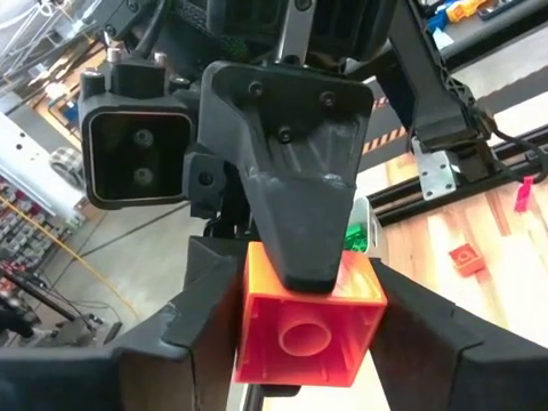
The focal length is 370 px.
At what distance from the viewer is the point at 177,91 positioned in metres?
0.159

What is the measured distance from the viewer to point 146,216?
4385mm

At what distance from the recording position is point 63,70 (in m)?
4.986

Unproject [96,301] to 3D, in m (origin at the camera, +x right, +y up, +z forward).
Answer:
(-1.707, -0.928, 3.494)

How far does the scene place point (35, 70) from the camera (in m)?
4.824

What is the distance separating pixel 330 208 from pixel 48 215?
5994 millimetres

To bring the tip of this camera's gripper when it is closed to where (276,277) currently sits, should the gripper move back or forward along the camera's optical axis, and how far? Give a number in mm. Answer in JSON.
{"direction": "back", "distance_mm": 25}

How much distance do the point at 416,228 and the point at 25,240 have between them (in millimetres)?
5277

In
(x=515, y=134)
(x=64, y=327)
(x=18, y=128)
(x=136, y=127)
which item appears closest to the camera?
(x=136, y=127)

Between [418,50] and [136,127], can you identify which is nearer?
[136,127]

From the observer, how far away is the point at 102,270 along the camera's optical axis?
4.024 meters

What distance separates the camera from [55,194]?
16.520ft

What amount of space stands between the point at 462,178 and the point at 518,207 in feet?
0.310

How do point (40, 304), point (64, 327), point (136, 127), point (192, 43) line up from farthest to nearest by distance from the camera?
1. point (40, 304)
2. point (64, 327)
3. point (192, 43)
4. point (136, 127)

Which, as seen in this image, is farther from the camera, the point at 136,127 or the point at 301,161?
the point at 136,127

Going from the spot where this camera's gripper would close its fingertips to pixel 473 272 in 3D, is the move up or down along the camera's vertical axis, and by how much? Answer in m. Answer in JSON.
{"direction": "down", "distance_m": 0.066}

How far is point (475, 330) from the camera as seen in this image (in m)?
0.064

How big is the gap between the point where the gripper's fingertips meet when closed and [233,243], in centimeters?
5.5

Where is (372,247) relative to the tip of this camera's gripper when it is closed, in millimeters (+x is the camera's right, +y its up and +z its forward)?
(134, -40, 424)

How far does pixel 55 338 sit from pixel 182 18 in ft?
12.019

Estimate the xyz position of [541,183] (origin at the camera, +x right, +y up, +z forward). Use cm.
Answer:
(36.8, 3.1, 51.2)

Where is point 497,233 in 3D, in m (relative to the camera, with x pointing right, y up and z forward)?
(0.300, -0.038, 0.500)

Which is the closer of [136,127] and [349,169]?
[349,169]

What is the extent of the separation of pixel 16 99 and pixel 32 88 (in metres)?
0.251

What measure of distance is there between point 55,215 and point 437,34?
5.473 metres

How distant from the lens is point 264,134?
4.79 inches

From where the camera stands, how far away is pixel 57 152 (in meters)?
5.117
